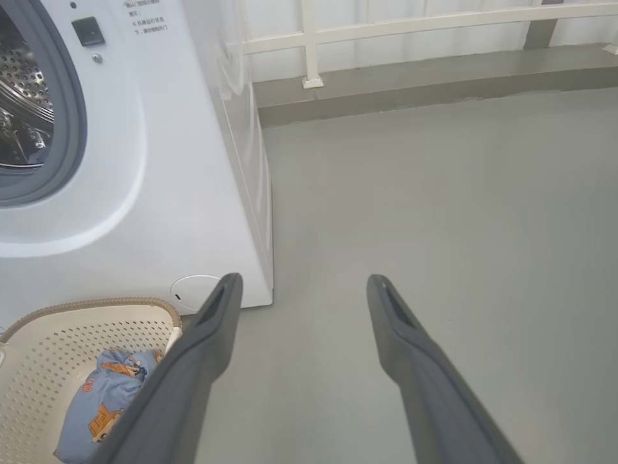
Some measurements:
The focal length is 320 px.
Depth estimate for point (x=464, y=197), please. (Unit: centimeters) about 68.1cm
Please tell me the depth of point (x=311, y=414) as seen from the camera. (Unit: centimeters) about 42.8cm
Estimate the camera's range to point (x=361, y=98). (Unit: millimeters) about 950mm
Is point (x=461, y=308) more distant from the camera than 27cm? yes
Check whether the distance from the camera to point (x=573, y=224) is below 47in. yes
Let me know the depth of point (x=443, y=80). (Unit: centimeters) about 96.0cm
